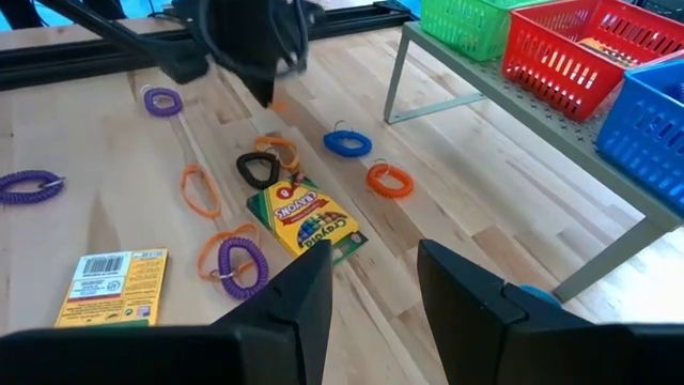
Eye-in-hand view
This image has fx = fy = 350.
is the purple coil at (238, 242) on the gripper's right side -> no
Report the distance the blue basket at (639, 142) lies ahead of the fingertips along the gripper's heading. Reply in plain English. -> For the fingertips to be even with the blue basket at (639, 142), the arm must advance 132 millimeters.
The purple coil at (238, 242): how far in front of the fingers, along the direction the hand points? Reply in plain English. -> In the pointing direction, the distance still to close between the jaws and the purple coil at (238, 242) is 185 millimeters.
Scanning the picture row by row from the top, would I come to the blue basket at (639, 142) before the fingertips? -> Yes.
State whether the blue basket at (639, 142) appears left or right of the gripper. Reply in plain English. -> To grasp the blue basket at (639, 142), the jaws have to slide right.
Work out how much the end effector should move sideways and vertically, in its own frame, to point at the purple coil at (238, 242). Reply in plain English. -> The in-plane displacement from the gripper axis to the purple coil at (238, 242) amounts to 113 millimeters to the left and 100 millimeters down.
